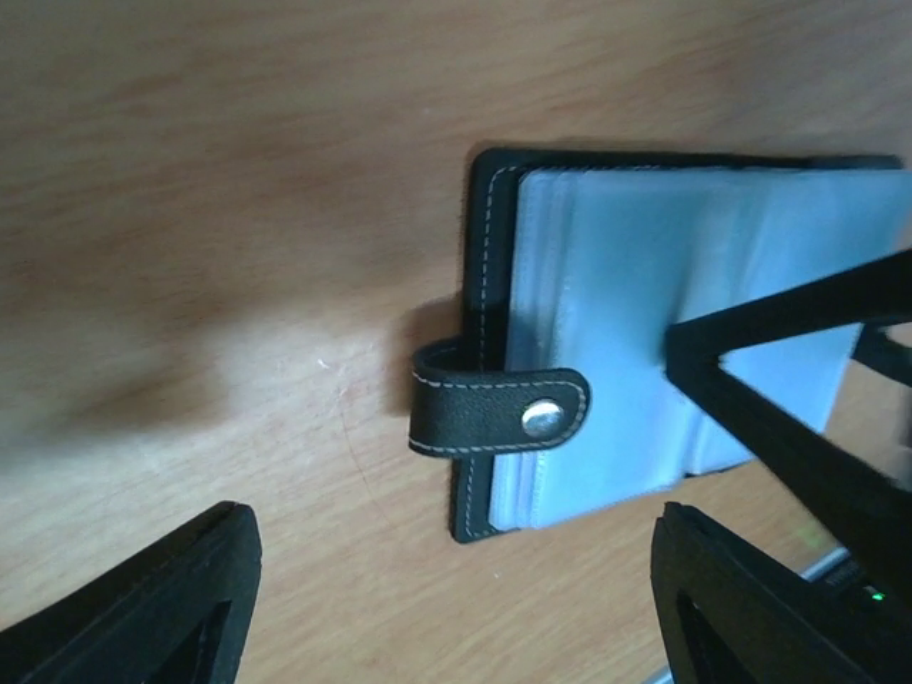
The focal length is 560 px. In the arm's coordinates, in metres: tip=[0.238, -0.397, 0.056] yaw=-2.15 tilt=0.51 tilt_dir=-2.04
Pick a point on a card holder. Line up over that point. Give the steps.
Card holder: pixel (499, 406)
Where the gripper would land: (368, 421)
Error right in the picture ~ 0.023 m
Error up in the picture ~ 0.009 m
Picture right, in the arm's axes = (cos(yaw), sin(yaw)) = (cos(-2.15), sin(-2.15)) = (-0.547, -0.837)
Picture up, in the arm's axes = (-sin(yaw), cos(yaw)) = (0.837, -0.547)
Move = error right * picture right + error up * picture up = 0.023 * (-0.547, -0.837) + 0.009 * (0.837, -0.547) = (-0.005, -0.024) m
Target = tip + move = (0.238, -0.397) + (-0.005, -0.024) = (0.233, -0.421) m
Distance to move = sqrt((-0.005)**2 + (-0.024)**2) = 0.025 m
Lined up already (within 0.02 m)? 0.025 >= 0.02, so no
